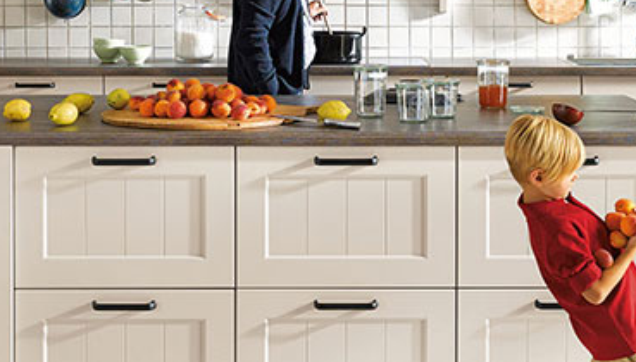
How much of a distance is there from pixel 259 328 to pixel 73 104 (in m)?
0.77

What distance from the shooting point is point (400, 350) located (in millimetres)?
3292

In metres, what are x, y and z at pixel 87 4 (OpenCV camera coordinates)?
(-1.03, -0.79, 6.17)

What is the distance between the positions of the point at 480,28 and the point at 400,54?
37 cm

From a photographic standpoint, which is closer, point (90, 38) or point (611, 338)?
point (611, 338)

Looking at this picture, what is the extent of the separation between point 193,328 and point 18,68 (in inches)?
104

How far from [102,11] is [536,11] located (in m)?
1.93

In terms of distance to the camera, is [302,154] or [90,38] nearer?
[302,154]

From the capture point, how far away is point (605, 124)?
3355 mm

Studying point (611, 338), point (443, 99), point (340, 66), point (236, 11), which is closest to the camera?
point (611, 338)

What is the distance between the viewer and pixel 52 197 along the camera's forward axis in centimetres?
322

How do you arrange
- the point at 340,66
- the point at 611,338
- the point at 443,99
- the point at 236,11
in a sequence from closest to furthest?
the point at 611,338 → the point at 443,99 → the point at 236,11 → the point at 340,66

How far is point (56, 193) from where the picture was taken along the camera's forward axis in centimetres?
322

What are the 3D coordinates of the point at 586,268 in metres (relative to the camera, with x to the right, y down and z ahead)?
(0.52, 0.17, 2.71)

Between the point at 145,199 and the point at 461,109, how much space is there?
0.98 meters

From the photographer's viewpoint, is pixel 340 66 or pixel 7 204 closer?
pixel 7 204

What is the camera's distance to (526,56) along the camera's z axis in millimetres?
6197

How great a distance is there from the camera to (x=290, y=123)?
3373 millimetres

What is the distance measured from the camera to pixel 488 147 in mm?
3233

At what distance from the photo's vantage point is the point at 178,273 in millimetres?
3254

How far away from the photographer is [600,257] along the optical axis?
2735 mm

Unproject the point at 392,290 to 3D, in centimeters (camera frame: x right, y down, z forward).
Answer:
(17, 26, 327)

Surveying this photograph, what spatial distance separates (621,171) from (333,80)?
8.14ft
